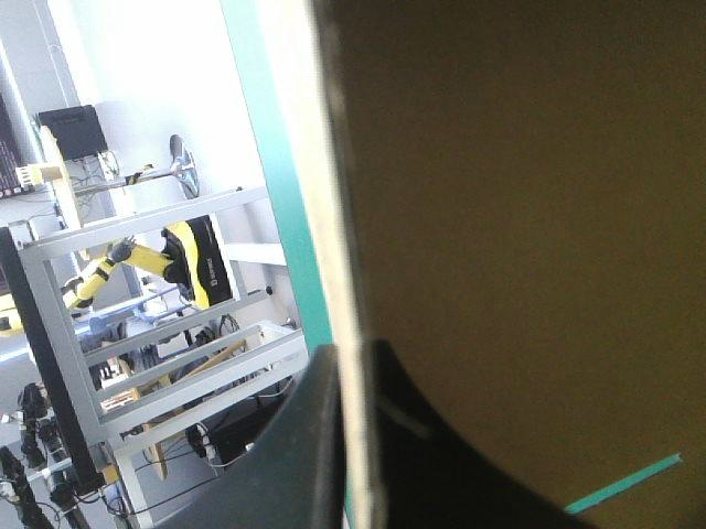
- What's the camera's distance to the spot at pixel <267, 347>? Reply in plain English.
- I'd estimate 1.92 m.
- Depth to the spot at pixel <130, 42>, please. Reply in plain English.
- It's 3.36 m away.
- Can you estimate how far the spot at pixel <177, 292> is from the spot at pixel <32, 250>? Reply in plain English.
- It comes to 2.00 m.
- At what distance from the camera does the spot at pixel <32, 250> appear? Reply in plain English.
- About 1.51 m from the camera.
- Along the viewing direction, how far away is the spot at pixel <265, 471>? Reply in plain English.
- Approximately 0.07 m.
